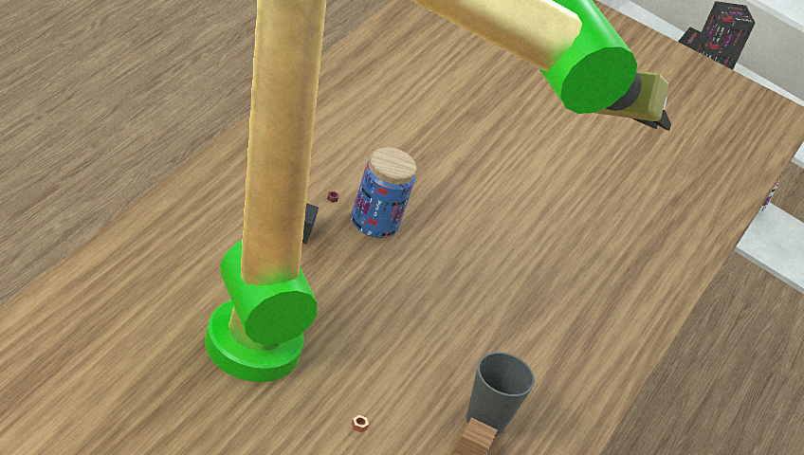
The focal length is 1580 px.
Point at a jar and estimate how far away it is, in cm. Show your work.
Location: (384, 192)
Edges: (369, 235), (397, 150)
Span in the image = √((397 − 369)² + (235 − 150)²) = 89 px
True span ≈ 13.6 cm
Depth = focal length × true span / span in the image = 1580 × 13.6 / 89 = 241.4 cm
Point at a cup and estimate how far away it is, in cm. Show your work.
Location: (499, 390)
Edges: (482, 422), (514, 356)
Span in the image = √((514 − 482)² + (422 − 356)²) = 73 px
True span ≈ 9.9 cm
Depth = focal length × true span / span in the image = 1580 × 9.9 / 73 = 214.3 cm
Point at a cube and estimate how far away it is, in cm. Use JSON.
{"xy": [476, 439], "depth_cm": 208.0}
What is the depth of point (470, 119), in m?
2.682
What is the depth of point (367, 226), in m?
2.373
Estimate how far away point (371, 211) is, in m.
2.355
